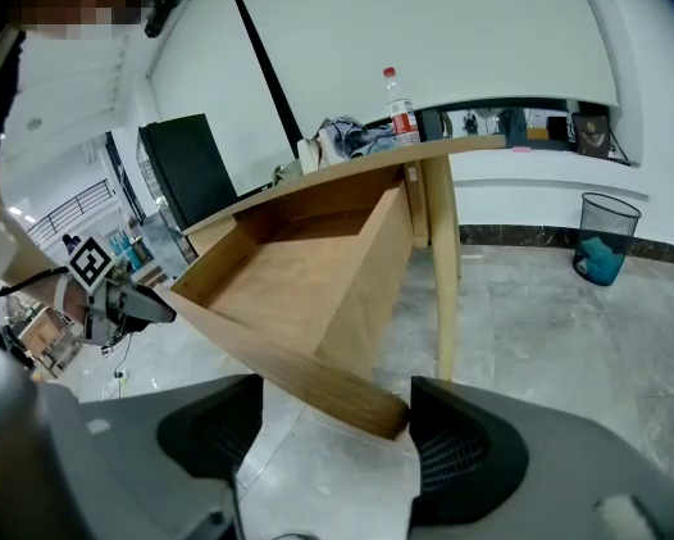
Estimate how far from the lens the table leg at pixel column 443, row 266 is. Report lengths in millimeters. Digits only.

265

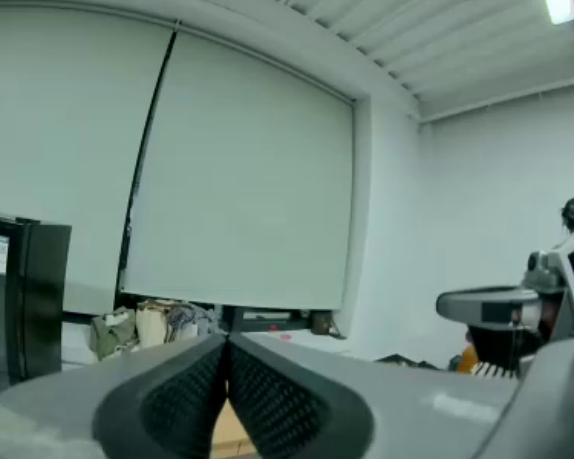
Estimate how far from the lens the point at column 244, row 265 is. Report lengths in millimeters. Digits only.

1541

